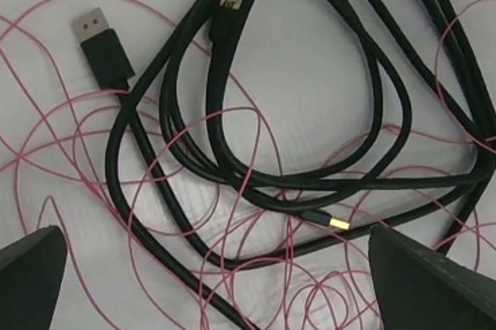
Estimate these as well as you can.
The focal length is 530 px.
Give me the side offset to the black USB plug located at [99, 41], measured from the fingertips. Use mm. left: 62 millimeters
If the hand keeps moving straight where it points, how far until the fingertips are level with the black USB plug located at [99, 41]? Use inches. 5.8 inches
